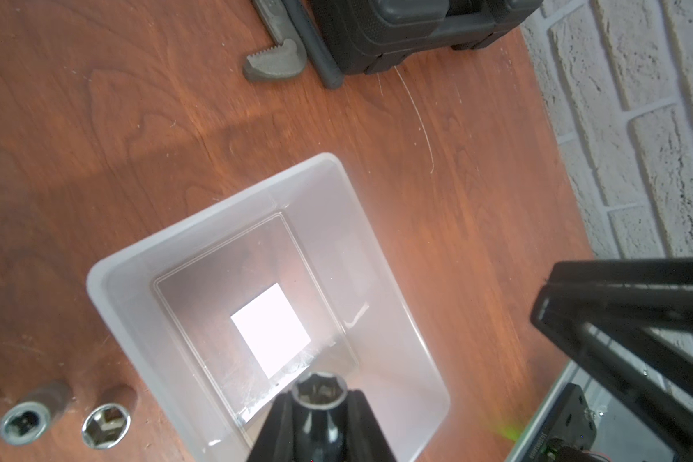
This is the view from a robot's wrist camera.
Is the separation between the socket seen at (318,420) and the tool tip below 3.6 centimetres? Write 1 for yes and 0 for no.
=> 1
